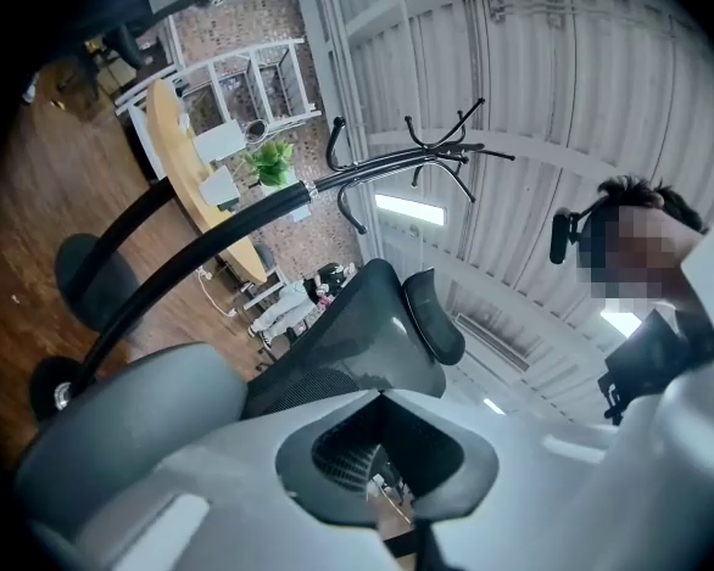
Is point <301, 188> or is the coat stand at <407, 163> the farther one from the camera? the coat stand at <407, 163>
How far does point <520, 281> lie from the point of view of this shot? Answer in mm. 1691 millimeters
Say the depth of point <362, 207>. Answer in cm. 311.0 centimeters
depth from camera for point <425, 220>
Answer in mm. 1899 millimeters
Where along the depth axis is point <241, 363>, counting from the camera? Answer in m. 1.469 meters
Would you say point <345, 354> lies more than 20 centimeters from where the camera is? yes
